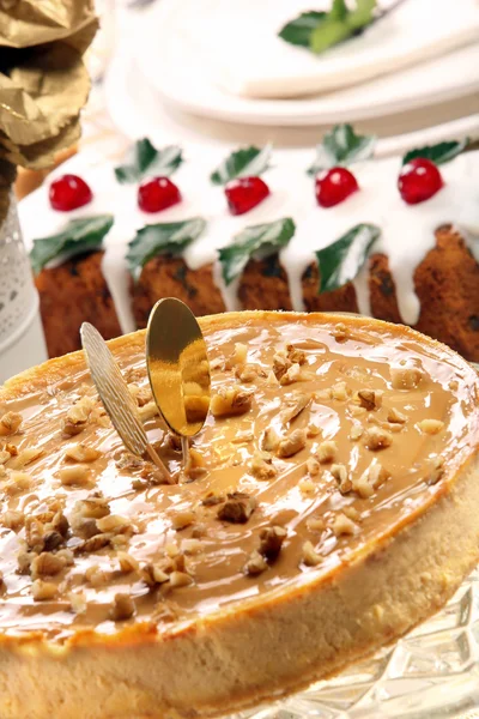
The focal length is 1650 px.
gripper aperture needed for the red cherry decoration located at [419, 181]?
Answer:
21 mm
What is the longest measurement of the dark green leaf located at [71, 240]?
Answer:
43 mm
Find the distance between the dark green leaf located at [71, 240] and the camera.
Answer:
758 mm
